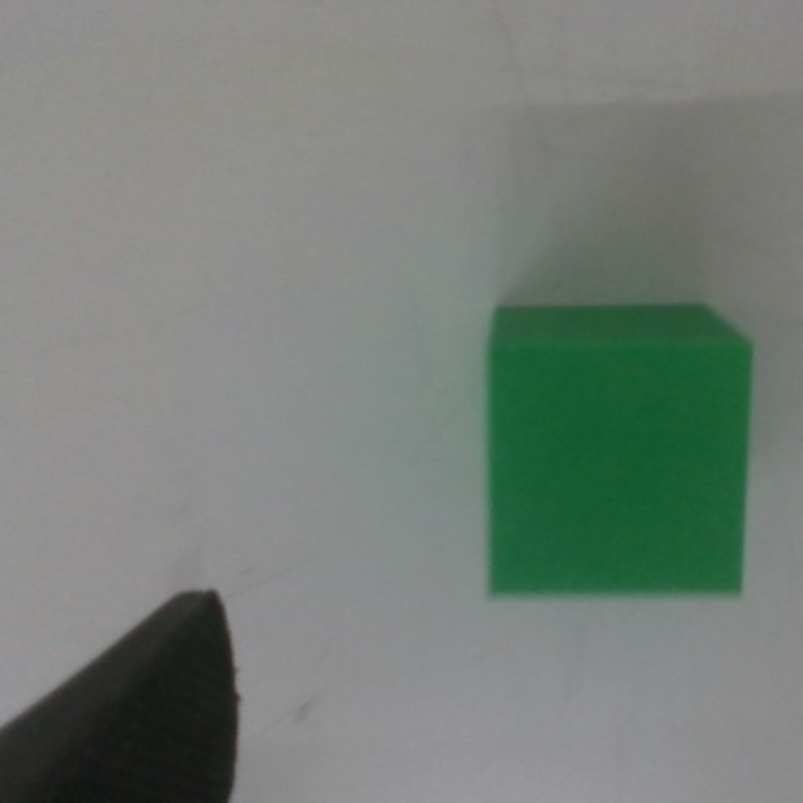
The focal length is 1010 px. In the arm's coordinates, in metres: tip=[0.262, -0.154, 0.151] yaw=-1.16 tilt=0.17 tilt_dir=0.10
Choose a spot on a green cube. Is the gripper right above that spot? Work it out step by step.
Green cube: pixel (616, 451)
Spot straight below the gripper: (521, 494)
Offset right in the picture ≈ 0.019 m
Offset up in the picture ≈ 0.008 m
Picture right, in the arm's axes = (cos(yaw), sin(yaw)) = (cos(-1.16), sin(-1.16)) = (0.399, -0.917)
Picture up, in the arm's axes = (-sin(yaw), cos(yaw)) = (0.917, 0.399)
Move = offset right × picture right + offset up × picture up = 0.019 × (0.399, -0.917) + 0.008 × (0.917, 0.399) = (0.015, -0.014) m
Target = tip + move = (0.262, -0.154) + (0.015, -0.014) = (0.277, -0.168) m
Length of the move = √(0.015² + (-0.014)²) = 0.021 m
Lined up (within 0.02 m)? 0.021 ≥ 0.02, so no
